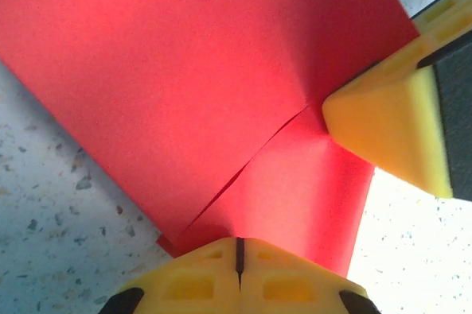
Operator: To aim straight at the red sheet @ x=171, y=59, how far up or down in the gripper's frame should the gripper travel (centimeters)?
Robot: Roughly 5.5cm up.
Operator: How far is the red sheet @ x=171, y=59 in front of your fingers, counting only the gripper's forward direction (centimeters)?
Robot: That'd be 1.7cm.
Operator: In which direction and by how much should the end effector translate sideways to align with the red sheet @ x=171, y=59 (centimeters)?
Robot: 1.9cm to the left, approximately.
